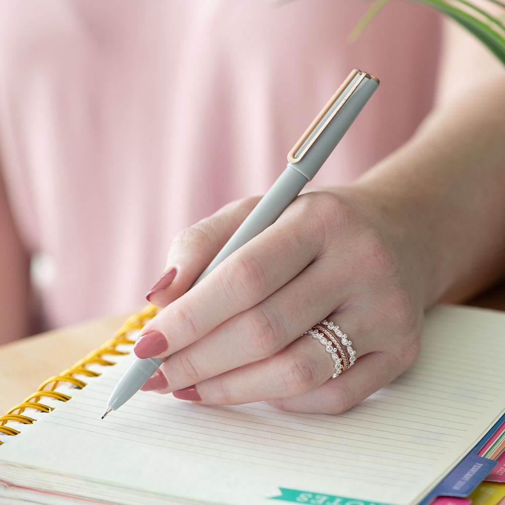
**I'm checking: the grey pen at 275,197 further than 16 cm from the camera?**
Yes

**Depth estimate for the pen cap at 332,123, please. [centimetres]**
~29.2 cm

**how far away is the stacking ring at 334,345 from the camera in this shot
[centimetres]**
~28.6 cm

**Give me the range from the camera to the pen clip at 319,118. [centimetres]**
~29.2 cm

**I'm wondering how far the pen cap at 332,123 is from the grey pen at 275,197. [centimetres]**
~2.9 cm

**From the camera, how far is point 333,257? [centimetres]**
~29.0 cm

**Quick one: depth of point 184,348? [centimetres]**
~28.2 cm

